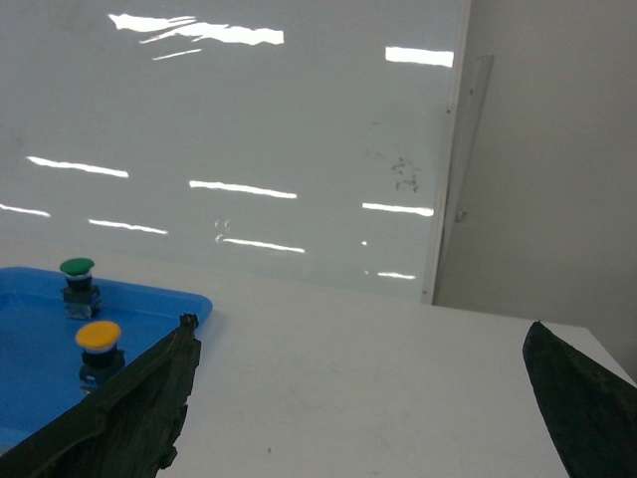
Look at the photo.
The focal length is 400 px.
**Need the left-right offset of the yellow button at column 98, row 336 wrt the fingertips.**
left: 22.9 cm

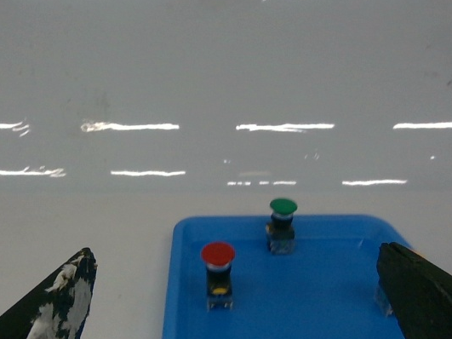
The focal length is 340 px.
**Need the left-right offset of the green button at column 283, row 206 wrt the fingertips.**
right: 9.5 cm

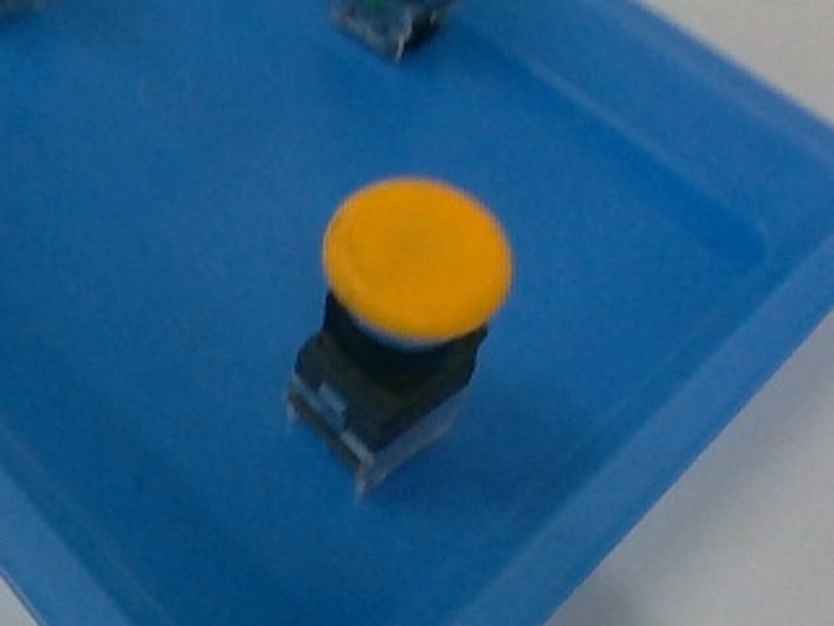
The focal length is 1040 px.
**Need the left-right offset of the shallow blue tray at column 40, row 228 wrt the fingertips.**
left: 9.1 cm

